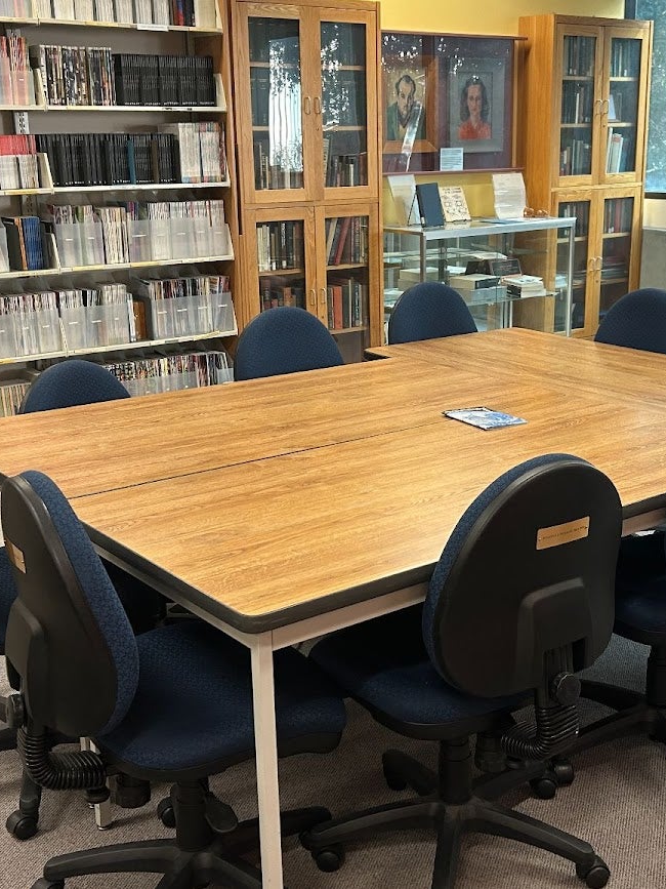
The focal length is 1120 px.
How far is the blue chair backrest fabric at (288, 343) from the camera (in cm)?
397.9
